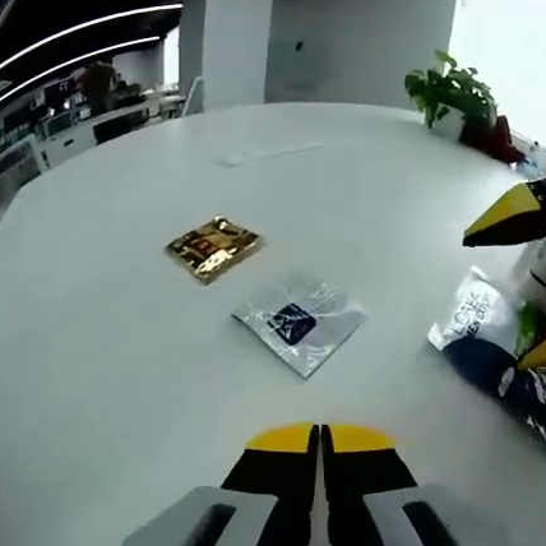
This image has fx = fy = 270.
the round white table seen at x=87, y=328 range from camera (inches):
5.6
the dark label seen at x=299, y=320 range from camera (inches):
6.5
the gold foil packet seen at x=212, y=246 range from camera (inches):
8.0
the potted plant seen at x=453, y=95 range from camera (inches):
24.1
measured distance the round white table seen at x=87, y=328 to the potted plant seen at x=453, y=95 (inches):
42.2
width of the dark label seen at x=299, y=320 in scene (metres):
0.024
